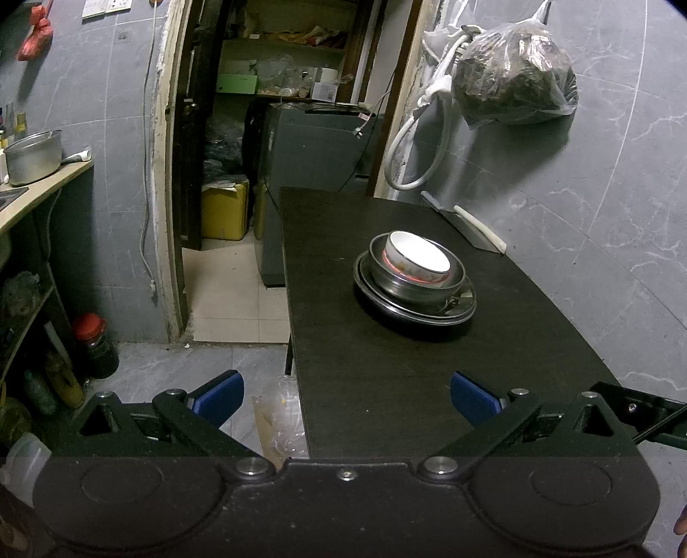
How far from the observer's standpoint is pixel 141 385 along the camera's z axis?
1002 mm

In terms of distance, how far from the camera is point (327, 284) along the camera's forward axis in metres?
0.42

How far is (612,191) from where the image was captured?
390 millimetres

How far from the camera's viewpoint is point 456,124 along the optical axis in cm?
82.0

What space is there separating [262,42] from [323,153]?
1140 millimetres

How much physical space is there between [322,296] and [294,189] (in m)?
0.39

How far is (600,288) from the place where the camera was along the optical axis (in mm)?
429

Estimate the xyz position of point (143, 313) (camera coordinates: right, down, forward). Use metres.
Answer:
(-0.792, 0.064, 1.072)

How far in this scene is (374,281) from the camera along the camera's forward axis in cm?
38.6

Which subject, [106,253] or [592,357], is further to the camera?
[106,253]

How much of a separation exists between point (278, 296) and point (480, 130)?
1.20 meters

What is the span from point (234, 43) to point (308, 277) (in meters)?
2.00

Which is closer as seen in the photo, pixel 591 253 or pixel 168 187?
pixel 591 253

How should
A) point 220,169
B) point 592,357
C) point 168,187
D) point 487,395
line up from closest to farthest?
point 487,395, point 592,357, point 168,187, point 220,169

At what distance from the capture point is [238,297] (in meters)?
1.52

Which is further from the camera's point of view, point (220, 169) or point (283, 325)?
point (220, 169)

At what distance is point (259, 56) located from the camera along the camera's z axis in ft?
5.14

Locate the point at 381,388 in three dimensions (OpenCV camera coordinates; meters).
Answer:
(0.033, 0.087, 0.297)

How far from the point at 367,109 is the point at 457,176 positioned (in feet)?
2.12

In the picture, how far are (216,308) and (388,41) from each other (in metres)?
1.70

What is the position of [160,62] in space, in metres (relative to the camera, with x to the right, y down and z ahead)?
(-0.515, -0.650, 0.599)

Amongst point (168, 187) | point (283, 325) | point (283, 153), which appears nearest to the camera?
point (168, 187)

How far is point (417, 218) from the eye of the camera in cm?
70.6
